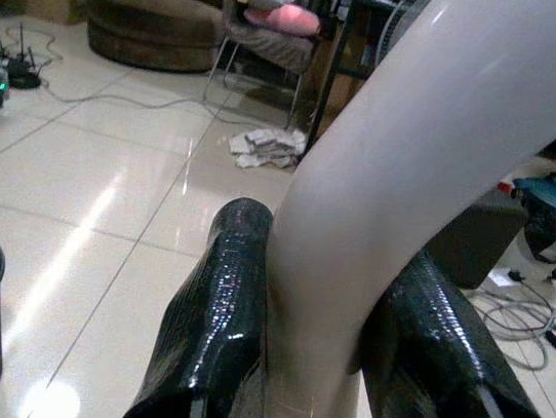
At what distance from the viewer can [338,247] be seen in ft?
0.20

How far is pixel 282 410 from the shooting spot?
0.264ft

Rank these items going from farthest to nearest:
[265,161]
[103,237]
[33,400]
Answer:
[265,161] > [103,237] > [33,400]

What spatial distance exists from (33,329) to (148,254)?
29.7cm

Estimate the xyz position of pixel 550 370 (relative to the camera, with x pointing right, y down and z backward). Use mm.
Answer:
(673, 398, -1047)

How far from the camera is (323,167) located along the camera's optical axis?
0.06m

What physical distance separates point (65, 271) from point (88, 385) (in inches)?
11.16

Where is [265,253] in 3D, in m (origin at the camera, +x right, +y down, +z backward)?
(-0.002, 0.008, -0.072)

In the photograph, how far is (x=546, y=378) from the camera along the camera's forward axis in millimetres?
1020

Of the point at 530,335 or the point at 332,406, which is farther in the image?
the point at 530,335

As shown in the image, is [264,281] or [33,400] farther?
[33,400]

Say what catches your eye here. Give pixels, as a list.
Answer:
- dustpan handle (405, 147)

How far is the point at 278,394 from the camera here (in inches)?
3.11

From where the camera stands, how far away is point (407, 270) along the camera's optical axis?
0.07 m

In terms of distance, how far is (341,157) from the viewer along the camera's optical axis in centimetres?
6.0

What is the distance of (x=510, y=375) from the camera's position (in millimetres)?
63

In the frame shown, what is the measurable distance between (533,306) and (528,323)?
0.290 ft

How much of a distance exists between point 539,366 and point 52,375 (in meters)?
1.09
